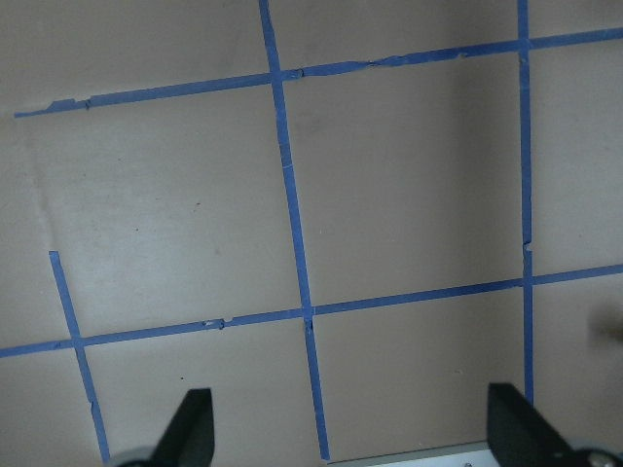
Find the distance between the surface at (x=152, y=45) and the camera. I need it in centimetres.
41.6

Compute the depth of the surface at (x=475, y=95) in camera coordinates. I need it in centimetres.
44.1

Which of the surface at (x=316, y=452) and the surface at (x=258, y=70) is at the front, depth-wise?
surface at (x=258, y=70)

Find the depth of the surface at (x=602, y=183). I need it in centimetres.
46.7

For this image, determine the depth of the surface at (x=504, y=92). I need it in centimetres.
44.1

